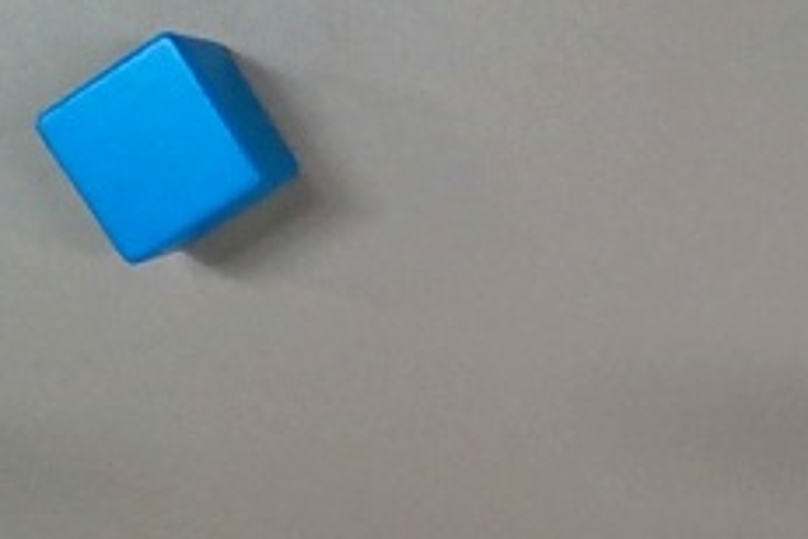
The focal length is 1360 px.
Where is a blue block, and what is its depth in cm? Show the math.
Position in the image: (173, 145)
Edge pixels: (117, 67), (220, 222)
Apparent size = √((220 − 117)² + (222 − 67)²) = 186 px
True size ≈ 5.2 cm
Distance from the camera = focal length × true size / apparent size = 1360 × 5.2 / 186 = 38.0 cm
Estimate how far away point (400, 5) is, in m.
0.431
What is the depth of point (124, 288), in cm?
45.0
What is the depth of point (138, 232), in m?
0.396
